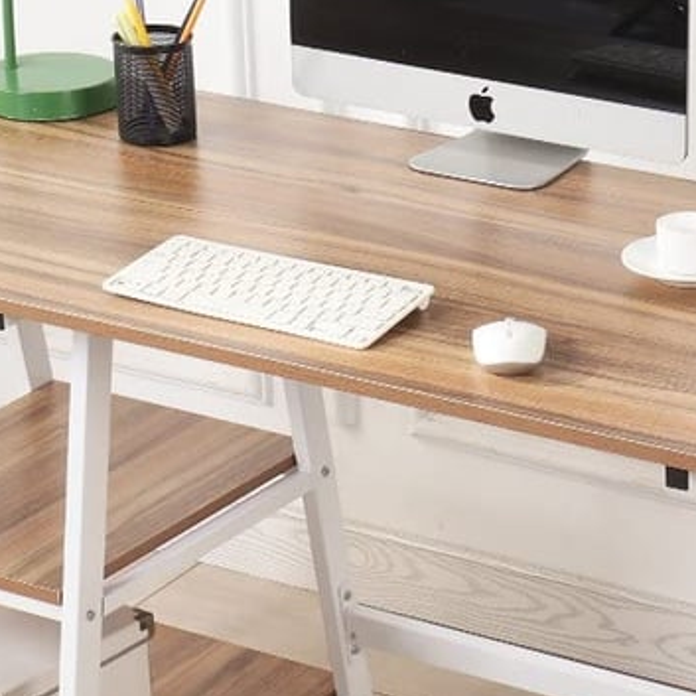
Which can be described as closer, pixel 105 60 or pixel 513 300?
pixel 513 300

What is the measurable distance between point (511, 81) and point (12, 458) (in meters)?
0.74

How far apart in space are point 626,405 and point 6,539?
3.20ft

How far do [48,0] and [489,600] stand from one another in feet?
3.27

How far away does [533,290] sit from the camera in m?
3.82

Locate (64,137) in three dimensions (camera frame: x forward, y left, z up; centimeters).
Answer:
(447, 31, 23)

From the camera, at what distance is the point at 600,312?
374 cm

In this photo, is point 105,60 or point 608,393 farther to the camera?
point 105,60

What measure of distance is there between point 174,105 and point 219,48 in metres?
0.90

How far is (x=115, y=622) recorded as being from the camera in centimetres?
443

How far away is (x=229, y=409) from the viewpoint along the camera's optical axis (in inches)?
218

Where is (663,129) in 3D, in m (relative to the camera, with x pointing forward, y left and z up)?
(4.03, -0.31, 0.21)

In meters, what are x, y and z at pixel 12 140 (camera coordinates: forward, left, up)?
(4.46, 0.36, 0.22)

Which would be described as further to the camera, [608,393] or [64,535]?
[64,535]

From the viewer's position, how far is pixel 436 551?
5338mm

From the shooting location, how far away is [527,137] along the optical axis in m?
4.25

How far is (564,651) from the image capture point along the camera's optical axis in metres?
5.24

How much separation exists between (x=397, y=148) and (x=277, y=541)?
1252 millimetres

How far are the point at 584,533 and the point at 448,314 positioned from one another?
1.45 metres

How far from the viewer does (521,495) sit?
17.1 feet

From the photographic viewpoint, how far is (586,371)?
140 inches

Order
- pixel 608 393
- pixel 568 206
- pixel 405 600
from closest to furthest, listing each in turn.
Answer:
pixel 608 393, pixel 568 206, pixel 405 600

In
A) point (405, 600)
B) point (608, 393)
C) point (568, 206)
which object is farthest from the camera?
point (405, 600)
